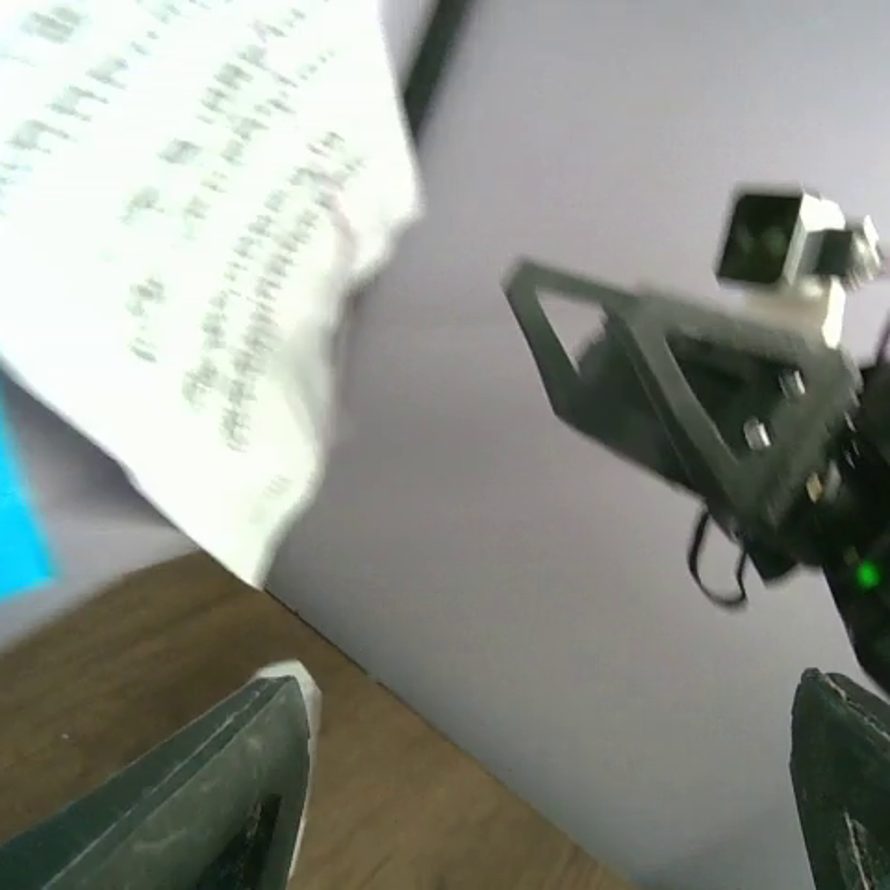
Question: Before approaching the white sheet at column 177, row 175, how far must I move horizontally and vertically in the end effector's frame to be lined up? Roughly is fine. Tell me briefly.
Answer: It's 10 centimetres left and 6 centimetres up.

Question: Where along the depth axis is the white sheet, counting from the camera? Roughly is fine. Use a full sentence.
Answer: The camera sees the white sheet at a depth of 20 centimetres.

